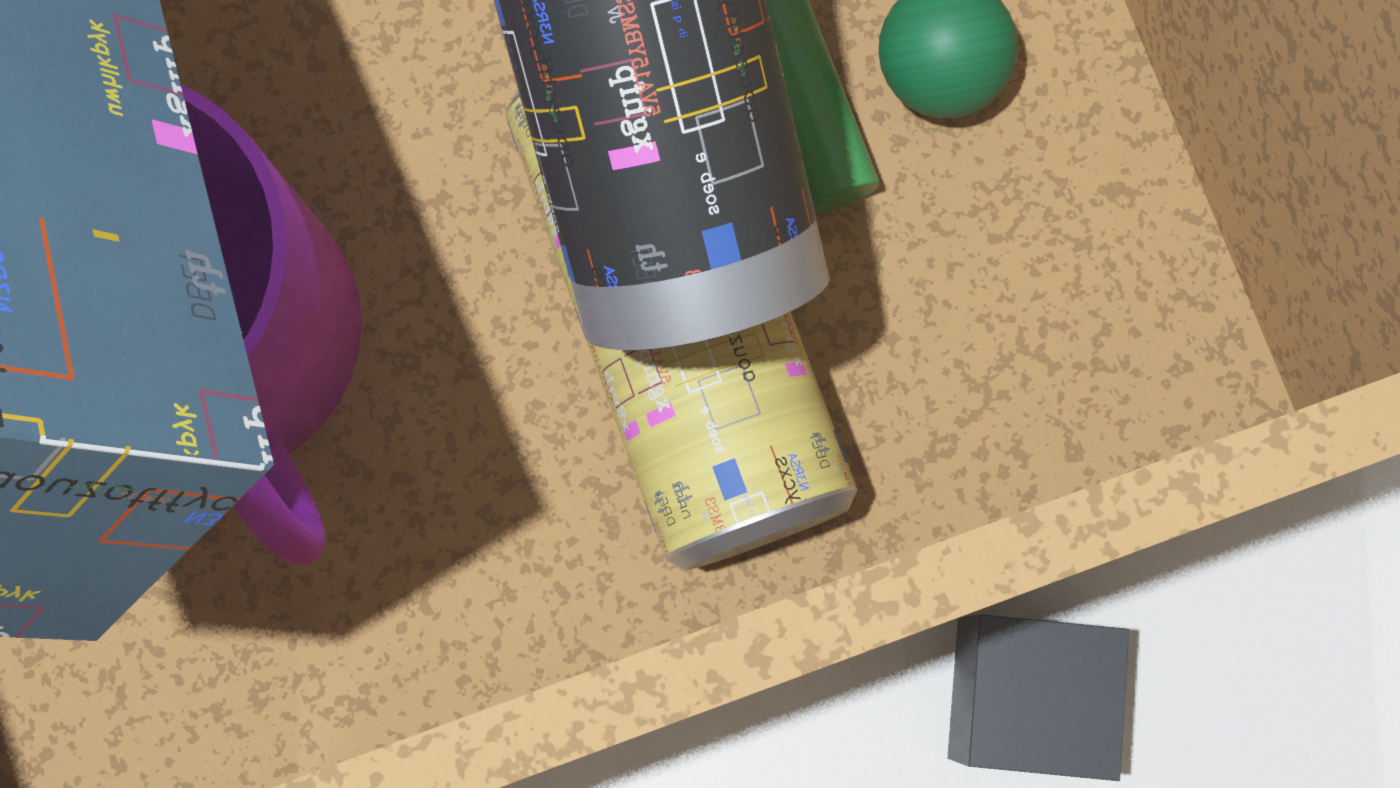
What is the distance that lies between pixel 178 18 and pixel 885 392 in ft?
0.746

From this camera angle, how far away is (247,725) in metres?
0.491

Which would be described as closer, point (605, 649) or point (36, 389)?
point (36, 389)

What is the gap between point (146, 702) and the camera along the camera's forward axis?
491 millimetres

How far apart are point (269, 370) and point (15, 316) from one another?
129 millimetres

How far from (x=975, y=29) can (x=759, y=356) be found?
0.108 m

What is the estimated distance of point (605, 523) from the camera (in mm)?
499

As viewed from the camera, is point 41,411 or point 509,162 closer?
point 41,411

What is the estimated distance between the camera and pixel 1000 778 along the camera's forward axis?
493 millimetres

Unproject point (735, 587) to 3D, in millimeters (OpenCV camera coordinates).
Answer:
(10, 53, 497)

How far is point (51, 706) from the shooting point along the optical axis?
491 mm

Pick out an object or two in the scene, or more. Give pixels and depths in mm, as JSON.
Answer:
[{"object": "ball", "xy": [947, 54], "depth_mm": 482}]

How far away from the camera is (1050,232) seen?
0.512 metres

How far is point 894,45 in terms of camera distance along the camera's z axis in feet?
1.605

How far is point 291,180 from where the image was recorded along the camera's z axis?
0.513 metres

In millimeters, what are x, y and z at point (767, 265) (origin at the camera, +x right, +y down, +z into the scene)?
(15, -28, 400)

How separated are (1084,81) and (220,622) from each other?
28.4 cm

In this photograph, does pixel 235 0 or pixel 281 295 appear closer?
pixel 281 295
